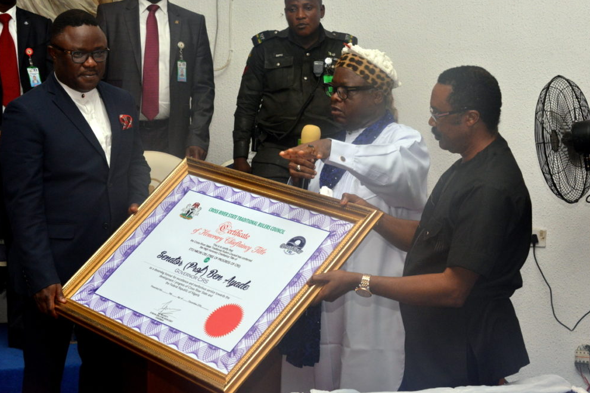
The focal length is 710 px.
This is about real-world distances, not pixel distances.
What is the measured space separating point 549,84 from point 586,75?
5.04ft

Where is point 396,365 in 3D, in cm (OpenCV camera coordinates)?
(41, 69, 287)

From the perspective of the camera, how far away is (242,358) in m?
2.06

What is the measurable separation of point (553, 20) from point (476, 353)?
2492 mm

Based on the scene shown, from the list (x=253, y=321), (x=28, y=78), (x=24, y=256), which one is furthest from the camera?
(x=28, y=78)

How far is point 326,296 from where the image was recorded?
221 centimetres

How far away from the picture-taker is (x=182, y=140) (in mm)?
4243

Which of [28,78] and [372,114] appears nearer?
[372,114]

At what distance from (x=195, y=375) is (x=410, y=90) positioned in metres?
2.90

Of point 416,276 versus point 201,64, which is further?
point 201,64

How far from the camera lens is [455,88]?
2317mm

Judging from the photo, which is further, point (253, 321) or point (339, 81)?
point (339, 81)

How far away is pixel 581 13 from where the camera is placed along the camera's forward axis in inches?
156

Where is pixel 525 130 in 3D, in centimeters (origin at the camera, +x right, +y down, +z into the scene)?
(136, -39, 417)

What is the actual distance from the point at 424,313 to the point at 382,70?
97cm

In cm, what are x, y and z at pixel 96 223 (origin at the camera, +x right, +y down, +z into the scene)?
(-77, 11, 275)

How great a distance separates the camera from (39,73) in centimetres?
379

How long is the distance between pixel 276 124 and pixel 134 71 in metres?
0.89

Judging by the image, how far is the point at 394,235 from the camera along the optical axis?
2.70m

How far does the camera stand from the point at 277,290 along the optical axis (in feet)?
7.23

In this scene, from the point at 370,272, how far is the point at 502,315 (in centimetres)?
72

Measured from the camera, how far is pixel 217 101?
211 inches

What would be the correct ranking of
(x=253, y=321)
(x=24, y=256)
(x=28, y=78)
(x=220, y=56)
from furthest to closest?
(x=220, y=56) → (x=28, y=78) → (x=24, y=256) → (x=253, y=321)
